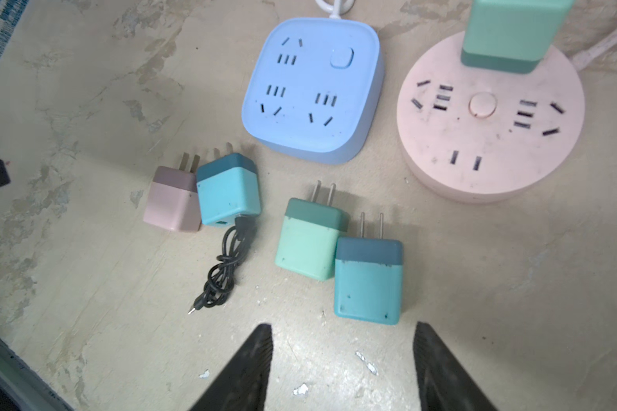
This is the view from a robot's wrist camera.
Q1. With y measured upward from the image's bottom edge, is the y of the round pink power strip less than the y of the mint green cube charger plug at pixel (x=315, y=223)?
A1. No.

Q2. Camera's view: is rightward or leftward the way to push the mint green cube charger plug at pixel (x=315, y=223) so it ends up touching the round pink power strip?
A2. Rightward.

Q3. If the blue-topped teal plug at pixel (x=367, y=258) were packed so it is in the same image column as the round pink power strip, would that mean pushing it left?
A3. No.

